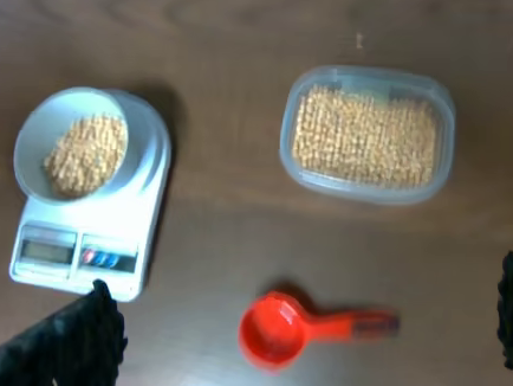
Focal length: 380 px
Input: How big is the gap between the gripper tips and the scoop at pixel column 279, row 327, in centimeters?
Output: 30.4 cm
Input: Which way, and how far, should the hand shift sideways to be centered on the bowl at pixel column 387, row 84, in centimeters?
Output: 8.9 cm to the right
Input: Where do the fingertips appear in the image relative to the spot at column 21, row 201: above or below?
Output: below
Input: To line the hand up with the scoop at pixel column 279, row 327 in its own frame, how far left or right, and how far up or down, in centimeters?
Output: 1.7 cm to the left / 22.4 cm down
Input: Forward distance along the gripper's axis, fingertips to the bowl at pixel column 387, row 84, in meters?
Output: 0.309 m
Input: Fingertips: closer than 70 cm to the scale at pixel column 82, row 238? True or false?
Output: true
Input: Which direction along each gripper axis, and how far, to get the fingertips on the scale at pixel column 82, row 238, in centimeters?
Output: 23.5 cm to the left / 16.9 cm down / 27.5 cm forward
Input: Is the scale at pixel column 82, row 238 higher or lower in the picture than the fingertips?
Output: higher
